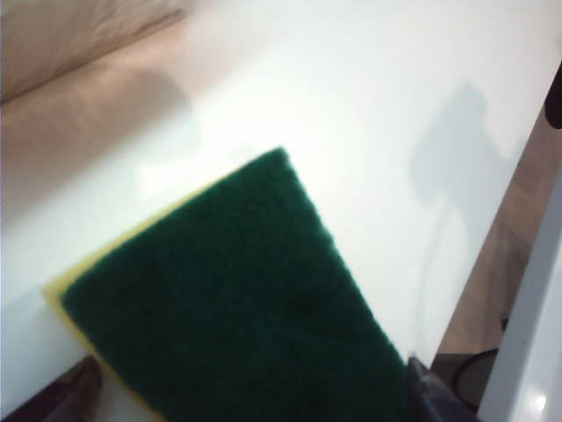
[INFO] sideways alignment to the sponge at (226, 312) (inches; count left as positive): 0.4
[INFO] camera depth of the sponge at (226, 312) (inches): 4.8
